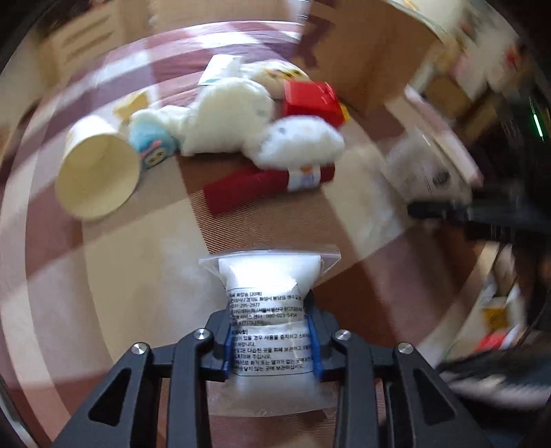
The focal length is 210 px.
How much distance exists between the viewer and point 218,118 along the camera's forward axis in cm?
14.6

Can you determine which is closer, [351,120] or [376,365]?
[376,365]

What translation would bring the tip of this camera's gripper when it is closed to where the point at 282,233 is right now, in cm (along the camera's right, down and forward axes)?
(0.9, -3.9, 4.1)

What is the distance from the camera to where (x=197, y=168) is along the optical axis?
0.18 meters

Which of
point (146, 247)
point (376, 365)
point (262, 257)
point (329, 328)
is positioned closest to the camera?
point (376, 365)

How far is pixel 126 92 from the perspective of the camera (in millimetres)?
207

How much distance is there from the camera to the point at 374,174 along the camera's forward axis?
0.693ft

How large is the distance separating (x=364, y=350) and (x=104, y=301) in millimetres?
184

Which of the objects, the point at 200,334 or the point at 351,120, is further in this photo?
the point at 351,120

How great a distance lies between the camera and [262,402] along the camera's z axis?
0.07 m

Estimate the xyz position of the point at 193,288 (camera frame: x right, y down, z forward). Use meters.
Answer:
(-0.058, 0.038, 0.147)

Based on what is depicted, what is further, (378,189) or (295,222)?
(378,189)

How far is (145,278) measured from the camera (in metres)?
0.14

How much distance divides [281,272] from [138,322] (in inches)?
4.80

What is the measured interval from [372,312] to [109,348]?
22.6cm

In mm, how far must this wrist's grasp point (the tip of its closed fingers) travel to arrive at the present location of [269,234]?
54

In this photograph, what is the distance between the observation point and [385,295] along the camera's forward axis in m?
0.17

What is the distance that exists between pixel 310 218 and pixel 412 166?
10.1cm

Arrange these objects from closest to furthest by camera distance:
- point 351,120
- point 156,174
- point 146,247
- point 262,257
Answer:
point 262,257 → point 146,247 → point 156,174 → point 351,120

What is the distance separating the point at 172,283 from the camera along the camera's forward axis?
0.14 meters

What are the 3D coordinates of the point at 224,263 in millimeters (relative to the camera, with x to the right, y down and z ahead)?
(-24, 13, 106)

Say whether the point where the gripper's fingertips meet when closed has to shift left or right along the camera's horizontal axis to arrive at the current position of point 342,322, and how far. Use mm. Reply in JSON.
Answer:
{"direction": "right", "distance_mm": 58}

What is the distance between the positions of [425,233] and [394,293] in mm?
91

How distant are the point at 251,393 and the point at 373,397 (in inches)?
1.93

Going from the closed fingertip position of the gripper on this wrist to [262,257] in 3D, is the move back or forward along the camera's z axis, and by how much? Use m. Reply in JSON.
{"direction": "back", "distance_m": 0.023}

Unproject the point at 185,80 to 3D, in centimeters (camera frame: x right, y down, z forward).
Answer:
(-12.5, -22.7, 22.4)

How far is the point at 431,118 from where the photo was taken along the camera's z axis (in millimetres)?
313
